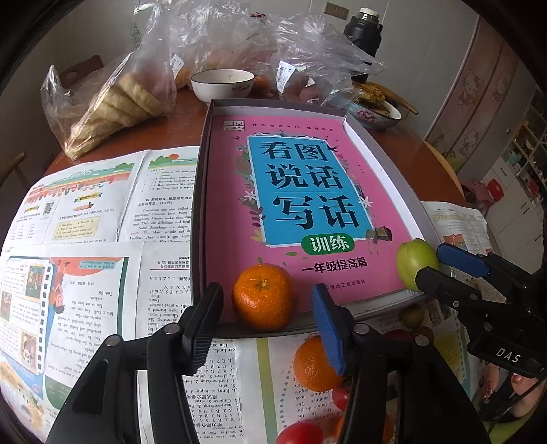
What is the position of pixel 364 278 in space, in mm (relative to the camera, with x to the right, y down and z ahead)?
(82, 39, 166)

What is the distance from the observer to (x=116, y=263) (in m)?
0.150

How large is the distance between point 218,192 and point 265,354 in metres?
0.147

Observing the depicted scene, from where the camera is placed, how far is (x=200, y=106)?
323mm

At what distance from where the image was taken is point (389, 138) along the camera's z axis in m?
0.372

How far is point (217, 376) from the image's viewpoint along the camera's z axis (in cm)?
11.9

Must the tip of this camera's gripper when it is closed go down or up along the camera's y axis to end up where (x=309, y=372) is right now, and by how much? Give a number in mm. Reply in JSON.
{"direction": "down", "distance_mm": 49}

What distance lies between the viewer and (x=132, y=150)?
23.6 centimetres

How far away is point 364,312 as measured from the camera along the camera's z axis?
14.7 centimetres

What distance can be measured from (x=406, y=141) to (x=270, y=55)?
0.361 metres

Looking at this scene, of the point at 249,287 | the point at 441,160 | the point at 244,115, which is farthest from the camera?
the point at 441,160

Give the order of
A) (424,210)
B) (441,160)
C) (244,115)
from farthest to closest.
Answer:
(441,160) > (244,115) > (424,210)

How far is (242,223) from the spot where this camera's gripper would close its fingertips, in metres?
0.069

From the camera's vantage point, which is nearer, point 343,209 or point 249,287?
point 249,287

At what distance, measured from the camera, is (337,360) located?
0.222ft

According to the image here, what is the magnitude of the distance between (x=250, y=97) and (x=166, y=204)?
29.7 centimetres

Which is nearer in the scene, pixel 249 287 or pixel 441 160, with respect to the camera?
pixel 249 287

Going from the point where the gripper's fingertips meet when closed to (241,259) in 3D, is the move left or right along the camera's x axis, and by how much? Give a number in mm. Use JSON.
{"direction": "left", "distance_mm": 21}

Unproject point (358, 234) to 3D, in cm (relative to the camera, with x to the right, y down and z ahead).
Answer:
(8.6, 0.1, 19.2)

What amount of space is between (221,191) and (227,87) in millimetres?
206

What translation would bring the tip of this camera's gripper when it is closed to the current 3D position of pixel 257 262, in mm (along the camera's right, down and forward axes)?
(-9, -13, 31)

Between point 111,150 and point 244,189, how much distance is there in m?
0.230

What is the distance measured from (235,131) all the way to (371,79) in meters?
1.148

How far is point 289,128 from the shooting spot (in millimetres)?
285

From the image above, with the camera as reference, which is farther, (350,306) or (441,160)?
(441,160)

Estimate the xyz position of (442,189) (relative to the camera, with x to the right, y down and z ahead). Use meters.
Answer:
(0.343, -0.087, 0.308)

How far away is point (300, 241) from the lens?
17.8cm
